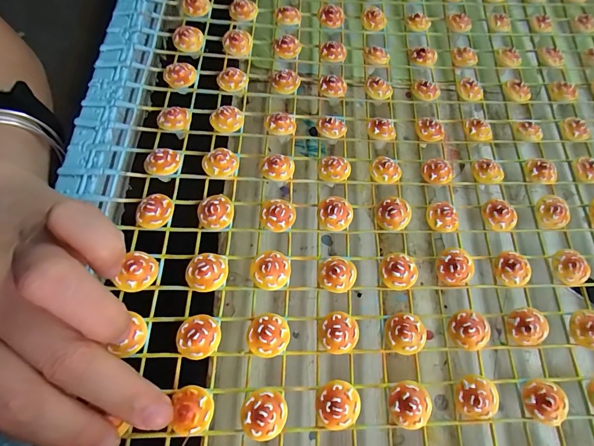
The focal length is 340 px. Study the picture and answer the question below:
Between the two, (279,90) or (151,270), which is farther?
(279,90)

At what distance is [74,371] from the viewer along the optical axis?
129 millimetres

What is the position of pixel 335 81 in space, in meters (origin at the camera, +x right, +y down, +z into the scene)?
(0.026, -0.093, 0.220)

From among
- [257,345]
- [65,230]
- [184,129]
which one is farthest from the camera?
[184,129]

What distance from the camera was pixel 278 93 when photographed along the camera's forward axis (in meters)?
0.223

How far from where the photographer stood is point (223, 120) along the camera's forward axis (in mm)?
208

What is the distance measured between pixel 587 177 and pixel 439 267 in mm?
115

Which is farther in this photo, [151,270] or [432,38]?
[432,38]

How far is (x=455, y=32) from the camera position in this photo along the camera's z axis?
0.241 meters

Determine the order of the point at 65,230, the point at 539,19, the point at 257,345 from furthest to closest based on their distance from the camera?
1. the point at 539,19
2. the point at 257,345
3. the point at 65,230

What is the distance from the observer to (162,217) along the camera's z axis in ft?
0.607

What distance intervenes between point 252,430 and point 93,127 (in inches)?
7.38

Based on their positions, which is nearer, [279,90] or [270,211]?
[270,211]

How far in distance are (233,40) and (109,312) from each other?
7.43 inches

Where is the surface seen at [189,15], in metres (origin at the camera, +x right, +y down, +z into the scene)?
(-0.074, -0.146, 0.246)

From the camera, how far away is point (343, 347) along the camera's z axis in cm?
16.0

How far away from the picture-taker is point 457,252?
0.173 m

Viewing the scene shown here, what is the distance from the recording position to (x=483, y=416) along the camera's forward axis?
148 millimetres

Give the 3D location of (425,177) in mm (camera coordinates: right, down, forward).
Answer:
(79, -27, 197)

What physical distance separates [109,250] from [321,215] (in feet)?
0.330

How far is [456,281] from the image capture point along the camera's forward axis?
0.567 ft

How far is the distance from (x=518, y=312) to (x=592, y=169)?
0.108 m

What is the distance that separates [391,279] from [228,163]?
111 mm
